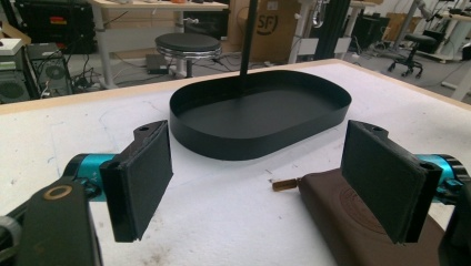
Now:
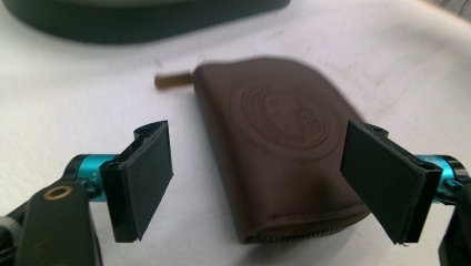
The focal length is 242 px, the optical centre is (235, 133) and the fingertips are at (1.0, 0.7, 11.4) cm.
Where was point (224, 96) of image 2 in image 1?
[328, 196]
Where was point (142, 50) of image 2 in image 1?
[257, 163]
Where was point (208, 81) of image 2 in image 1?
[313, 185]
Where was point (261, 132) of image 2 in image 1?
[358, 222]
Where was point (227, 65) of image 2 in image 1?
[323, 176]
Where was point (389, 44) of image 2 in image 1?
[434, 148]
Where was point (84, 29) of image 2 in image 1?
[224, 152]
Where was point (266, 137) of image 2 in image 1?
[364, 227]
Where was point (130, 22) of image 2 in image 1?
[251, 146]
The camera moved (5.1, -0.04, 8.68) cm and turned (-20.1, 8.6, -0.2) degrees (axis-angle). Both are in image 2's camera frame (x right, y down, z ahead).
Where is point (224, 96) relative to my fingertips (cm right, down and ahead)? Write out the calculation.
Same point in image 1: (328, 196)
Lens distortion: small
With the camera's turn undone = (328, 196) rotated by (20.1, -8.6, 0.2) degrees = (286, 109)
Disparity in x = 286 - 224 = 62 px
Pixels from centre = 286 - 235 = 51 px
Depth = (focal length * move right - pixels from centre * move ahead) / disparity = (242 * 5.1 - 51 * 8.68) / 62 = (1234.2 - 442.68) / 62 = 791.52 / 62 = 12.8 cm
Right of the camera = (x - centre x) * depth / focal length = (224 - 235) * 12.8 / 242 = -0.6 cm
Down from the camera = (y - centre y) * depth / focal length = (96 - 133) * 12.8 / 242 = -2.0 cm
Offset = (right, down, depth) - fingertips = (-0.6, -2.0, 12.8) - (1.0, 0.7, 11.4) = (-1.6, -2.7, 1.4) cm
Would closing now pinch that exact spot? no
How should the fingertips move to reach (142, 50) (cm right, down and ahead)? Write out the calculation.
Same point in image 1: (257, 163)
Lens distortion: small
With the camera's turn undone = (257, 163) rotated by (20.1, -8.6, 0.2) degrees = (220, 77)
Disparity in x = 220 - 142 = 78 px
Pixels from centre = 220 - 235 = -15 px
Depth = (focal length * move right - pixels from centre * move ahead) / disparity = (242 * 5.1 - (-15) * 8.68) / 78 = (1234.2 - (-130.2)) / 78 = 1364.4 / 78 = 17.5 cm
Right of the camera = (x - centre x) * depth / focal length = (142 - 235) * 17.5 / 242 = -6.7 cm
Down from the camera = (y - centre y) * depth / focal length = (50 - 133) * 17.5 / 242 = -6.0 cm
Offset = (right, down, depth) - fingertips = (-6.7, -6.0, 17.5) - (1.0, 0.7, 11.4) = (-7.7, -6.7, 6.1) cm
Would closing now pinch that exact spot? no
